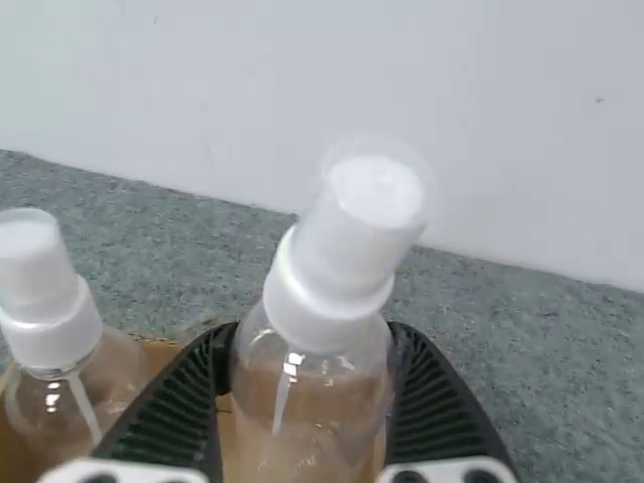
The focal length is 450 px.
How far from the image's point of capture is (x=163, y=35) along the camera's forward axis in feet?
0.93

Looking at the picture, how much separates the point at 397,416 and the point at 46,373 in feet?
0.33

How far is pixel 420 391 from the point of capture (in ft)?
0.32

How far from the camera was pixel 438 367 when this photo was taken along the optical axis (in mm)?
103

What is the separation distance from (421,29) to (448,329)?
0.18 m

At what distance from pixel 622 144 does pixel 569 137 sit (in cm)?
3.2

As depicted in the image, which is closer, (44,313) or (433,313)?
(44,313)

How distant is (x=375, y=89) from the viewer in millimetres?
282

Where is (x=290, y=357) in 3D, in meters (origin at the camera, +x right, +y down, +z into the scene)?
(-0.010, 0.026, 0.104)

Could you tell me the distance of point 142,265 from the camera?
0.30 meters

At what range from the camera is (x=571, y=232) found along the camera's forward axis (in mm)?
320

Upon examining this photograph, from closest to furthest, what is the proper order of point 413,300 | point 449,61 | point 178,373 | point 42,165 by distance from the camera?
point 178,373, point 449,61, point 413,300, point 42,165

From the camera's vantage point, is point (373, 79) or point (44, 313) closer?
point (44, 313)

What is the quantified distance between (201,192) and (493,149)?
0.22m

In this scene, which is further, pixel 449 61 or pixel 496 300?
pixel 496 300

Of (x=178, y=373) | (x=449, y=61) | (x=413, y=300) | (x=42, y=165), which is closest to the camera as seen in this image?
(x=178, y=373)

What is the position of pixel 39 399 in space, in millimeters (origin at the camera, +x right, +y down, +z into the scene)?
(-87, 47, 135)

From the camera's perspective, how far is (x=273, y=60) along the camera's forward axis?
0.28m

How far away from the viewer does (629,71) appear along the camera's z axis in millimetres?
252

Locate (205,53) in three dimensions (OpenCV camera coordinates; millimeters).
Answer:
(-79, -119, 287)

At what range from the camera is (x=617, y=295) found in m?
0.33

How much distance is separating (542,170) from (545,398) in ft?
0.46

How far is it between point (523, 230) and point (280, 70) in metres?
0.20
